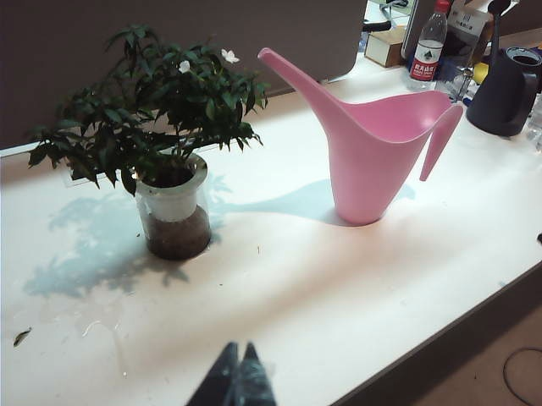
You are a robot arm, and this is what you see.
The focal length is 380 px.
the potted plant L/R of the gripper: left
the potted plant forward offset from the gripper tips along the gripper's pointing direction (meters): 0.317
